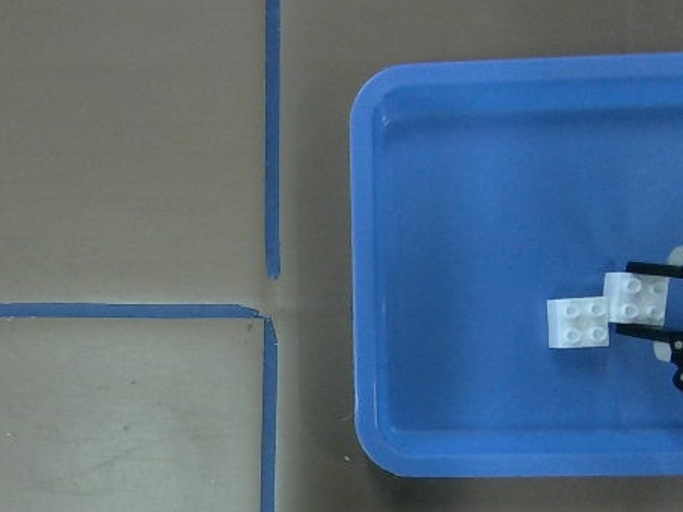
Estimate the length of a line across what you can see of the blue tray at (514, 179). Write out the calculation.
Real span ≈ 26.6 cm
Edge pixels: (539, 59), (539, 475)
Span in pixels = 475 - 59 = 416 px
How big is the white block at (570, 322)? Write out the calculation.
Real span ≈ 3.6 cm
Edge pixels: (549, 324), (606, 321)
Span in pixels = √((606 - 549)² + (324 - 321)²) = 57 px
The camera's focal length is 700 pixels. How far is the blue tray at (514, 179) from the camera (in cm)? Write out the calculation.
Depth = focal length · real span / span in pixels = 700 · 26.6 / 416 = 44.8 cm
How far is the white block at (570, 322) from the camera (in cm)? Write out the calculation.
Depth = focal length · real span / span in pixels = 700 · 3.6 / 57 = 44.2 cm
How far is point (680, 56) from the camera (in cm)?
43.5
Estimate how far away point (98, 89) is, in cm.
49.4
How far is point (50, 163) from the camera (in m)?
0.498
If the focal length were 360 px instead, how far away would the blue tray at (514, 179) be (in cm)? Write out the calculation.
Depth = focal length · real span / span in pixels = 360 · 26.6 / 416 = 23.0 cm
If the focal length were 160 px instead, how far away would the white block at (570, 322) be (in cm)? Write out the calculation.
Depth = focal length · real span / span in pixels = 160 · 3.6 / 57 = 10.1 cm
